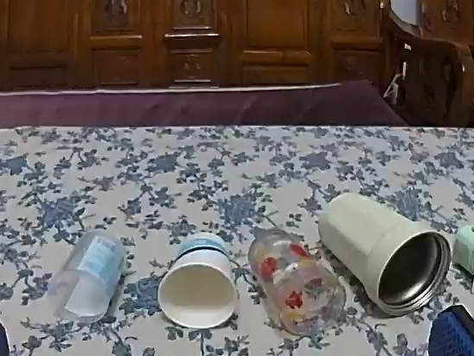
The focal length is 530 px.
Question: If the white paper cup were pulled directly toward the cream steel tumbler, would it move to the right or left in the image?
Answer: right

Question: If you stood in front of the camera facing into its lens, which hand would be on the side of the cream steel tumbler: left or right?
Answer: left

